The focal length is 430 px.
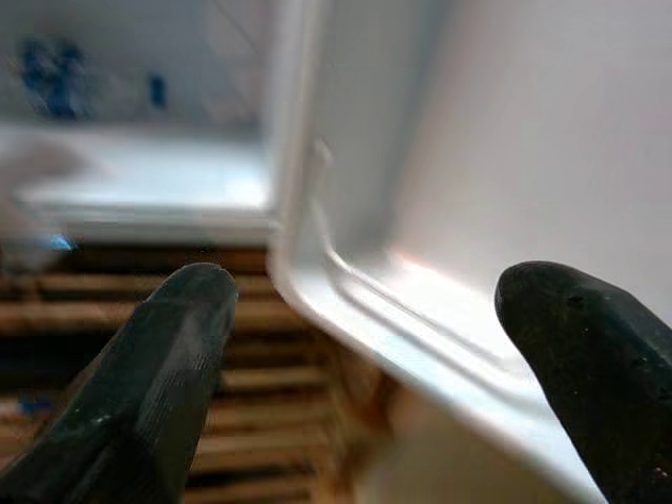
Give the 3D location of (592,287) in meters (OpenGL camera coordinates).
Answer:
(0.046, -0.007, -0.075)

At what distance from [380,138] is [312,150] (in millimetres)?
38

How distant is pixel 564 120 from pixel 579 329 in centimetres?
12.6

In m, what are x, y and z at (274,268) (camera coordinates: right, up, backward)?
(-0.031, -0.011, -0.215)

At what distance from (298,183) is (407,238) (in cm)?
7.7

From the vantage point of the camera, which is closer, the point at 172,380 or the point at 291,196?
the point at 172,380

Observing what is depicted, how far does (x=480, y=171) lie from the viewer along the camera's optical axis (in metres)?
0.198

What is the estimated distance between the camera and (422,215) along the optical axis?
226mm

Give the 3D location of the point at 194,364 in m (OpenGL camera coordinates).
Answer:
(-0.024, -0.020, -0.073)

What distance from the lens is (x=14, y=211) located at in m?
0.301

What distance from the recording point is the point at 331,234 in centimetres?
20.9

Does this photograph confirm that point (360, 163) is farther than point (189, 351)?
Yes

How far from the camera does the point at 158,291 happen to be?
0.079 metres

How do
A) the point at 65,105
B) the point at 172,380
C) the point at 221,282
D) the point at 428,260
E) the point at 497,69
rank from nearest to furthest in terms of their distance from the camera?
the point at 172,380 → the point at 221,282 → the point at 497,69 → the point at 428,260 → the point at 65,105

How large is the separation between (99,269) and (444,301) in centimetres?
26.4

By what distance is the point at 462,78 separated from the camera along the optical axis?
0.188 meters

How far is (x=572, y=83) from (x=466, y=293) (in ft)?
0.340

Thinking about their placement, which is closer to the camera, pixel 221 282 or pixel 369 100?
pixel 221 282

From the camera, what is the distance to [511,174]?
18.9cm

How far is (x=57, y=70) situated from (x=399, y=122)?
349 millimetres

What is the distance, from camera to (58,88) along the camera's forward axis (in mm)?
386

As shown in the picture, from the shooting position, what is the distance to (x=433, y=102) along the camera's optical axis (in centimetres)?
20.0

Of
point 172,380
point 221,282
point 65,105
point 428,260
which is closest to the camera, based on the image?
point 172,380
